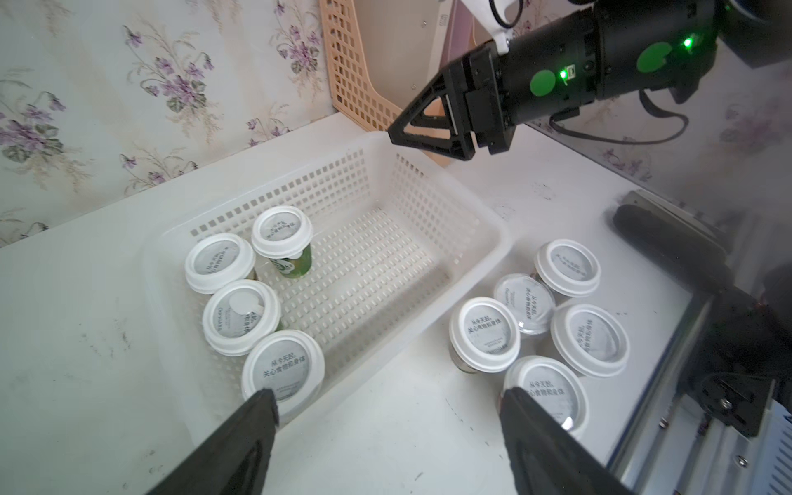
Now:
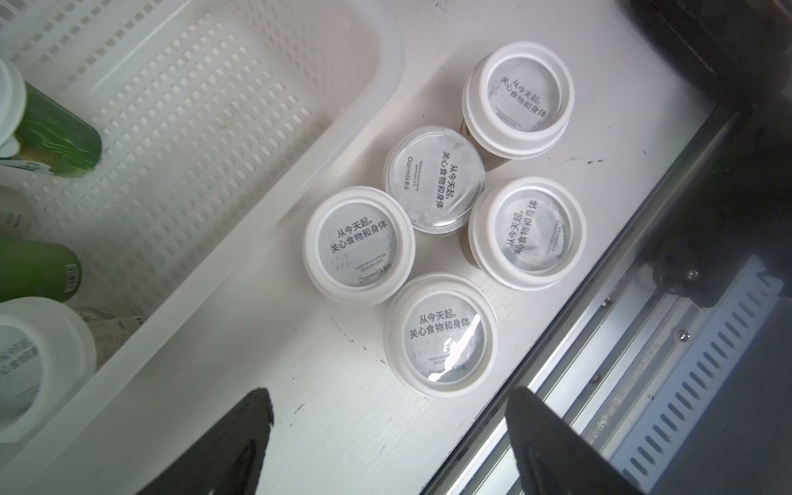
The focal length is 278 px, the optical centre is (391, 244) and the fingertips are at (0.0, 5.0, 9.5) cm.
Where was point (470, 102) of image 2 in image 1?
[541, 263]
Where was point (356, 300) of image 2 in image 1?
[488, 362]
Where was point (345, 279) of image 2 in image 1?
[479, 349]
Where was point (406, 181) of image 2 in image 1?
[506, 301]
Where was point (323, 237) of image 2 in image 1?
[465, 322]
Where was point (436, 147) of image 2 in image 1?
[522, 284]
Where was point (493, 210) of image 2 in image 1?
[567, 319]
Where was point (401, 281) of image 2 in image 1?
[514, 357]
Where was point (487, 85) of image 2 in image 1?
[550, 255]
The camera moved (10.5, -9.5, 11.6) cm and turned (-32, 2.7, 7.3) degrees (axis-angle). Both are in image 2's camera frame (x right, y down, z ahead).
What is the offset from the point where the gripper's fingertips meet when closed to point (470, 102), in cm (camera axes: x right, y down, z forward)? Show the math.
Match in image 1: (541, 263)
Lens distortion: small
Corrected for the turn = (541, 263) rotated by (32, -2.7, -7.3) degrees = (536, 75)
Disparity in x = 536 - 470 = 66 px
Pixels from centre = 536 - 391 = 145 px
Depth = (focal length · move right - pixels from centre · move ahead) / disparity = (278 · 10.5 - 145 · 11.6) / 66 = (2919 - 1682) / 66 = 1237 / 66 = 18.7 cm
Right of the camera ≈ 5.4 cm
Down from the camera ≈ -9.0 cm
Offset = (right, down, depth) - fingertips = (5.4, -9.0, 18.7) - (0.0, 5.0, 9.5) = (5.4, -14.0, 9.2) cm
Between the fingers? no
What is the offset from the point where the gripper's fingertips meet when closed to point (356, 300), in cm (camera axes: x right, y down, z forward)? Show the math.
Match in image 1: (488, 362)
Lens distortion: small
Corrected for the turn = (488, 362) rotated by (32, -2.7, -7.3) degrees = (472, 188)
Disparity in x = 472 - 356 = 116 px
Pixels from centre = 472 - 391 = 81 px
Depth = (focal length · move right - pixels from centre · move ahead) / disparity = (278 · 10.5 - 81 · 11.6) / 116 = (2919 - 939.6) / 116 = 1979.4 / 116 = 17.1 cm
Right of the camera ≈ -2.1 cm
Down from the camera ≈ 3.2 cm
Offset = (right, down, depth) - fingertips = (-2.1, 3.2, 17.1) - (0.0, 5.0, 9.5) = (-2.1, -1.8, 7.6) cm
Between the fingers? no
